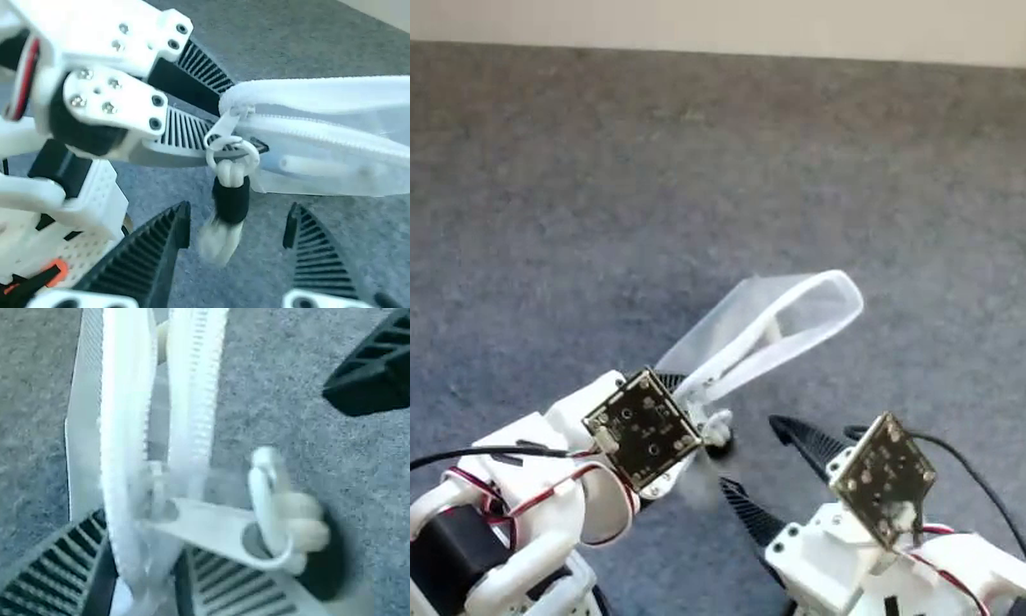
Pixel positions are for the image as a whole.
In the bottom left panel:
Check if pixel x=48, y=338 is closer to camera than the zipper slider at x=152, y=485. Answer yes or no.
No

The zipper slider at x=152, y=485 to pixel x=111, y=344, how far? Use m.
~0.026 m

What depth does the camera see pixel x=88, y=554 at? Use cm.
~10.5 cm

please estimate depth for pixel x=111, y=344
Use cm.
~8.8 cm

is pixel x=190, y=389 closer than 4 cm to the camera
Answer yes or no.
No

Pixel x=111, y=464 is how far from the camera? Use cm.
~8.5 cm

